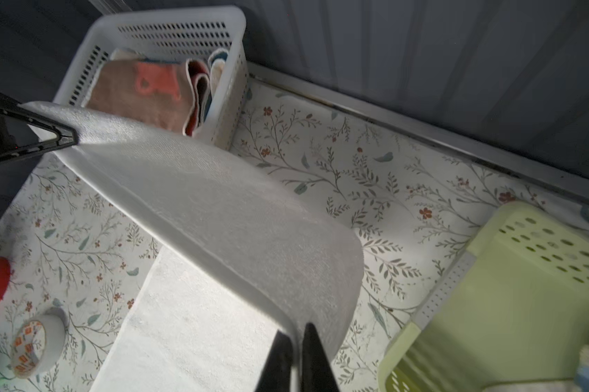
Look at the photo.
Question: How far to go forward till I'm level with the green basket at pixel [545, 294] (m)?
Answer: 0.120 m

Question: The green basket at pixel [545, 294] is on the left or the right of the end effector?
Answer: right

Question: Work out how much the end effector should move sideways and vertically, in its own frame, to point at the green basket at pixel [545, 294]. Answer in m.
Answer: right: 0.269 m, then down: 0.109 m

